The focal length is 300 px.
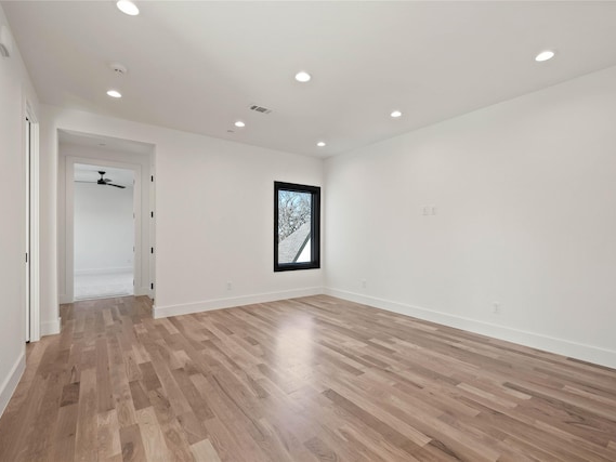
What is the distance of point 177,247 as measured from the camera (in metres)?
4.69

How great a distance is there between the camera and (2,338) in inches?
87.9

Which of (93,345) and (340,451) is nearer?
(340,451)

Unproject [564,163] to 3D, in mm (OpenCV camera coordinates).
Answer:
(2635, -689, 2974)

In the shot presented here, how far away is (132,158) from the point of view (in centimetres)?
589

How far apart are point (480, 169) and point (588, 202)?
45.6 inches

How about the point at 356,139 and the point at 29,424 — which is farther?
the point at 356,139

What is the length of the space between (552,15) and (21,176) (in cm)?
437

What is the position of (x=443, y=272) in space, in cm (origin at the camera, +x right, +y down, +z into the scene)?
(188, 57, 409)

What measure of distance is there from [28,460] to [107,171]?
768 cm

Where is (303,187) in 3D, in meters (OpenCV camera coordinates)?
(-0.07, -0.86, 6.04)

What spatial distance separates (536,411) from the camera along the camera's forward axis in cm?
203

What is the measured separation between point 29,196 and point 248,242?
282cm

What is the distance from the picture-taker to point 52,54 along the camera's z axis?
276cm

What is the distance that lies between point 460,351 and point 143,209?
586 centimetres

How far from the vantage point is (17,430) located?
1.97 metres

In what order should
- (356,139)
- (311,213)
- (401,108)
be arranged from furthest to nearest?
(311,213)
(356,139)
(401,108)

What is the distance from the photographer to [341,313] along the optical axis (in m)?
4.69

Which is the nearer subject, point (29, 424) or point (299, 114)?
point (29, 424)

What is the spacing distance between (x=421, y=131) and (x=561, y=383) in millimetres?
3404

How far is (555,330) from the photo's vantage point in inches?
119

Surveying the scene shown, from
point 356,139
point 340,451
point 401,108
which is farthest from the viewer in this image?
point 356,139

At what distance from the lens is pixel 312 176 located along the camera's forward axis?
20.2 ft
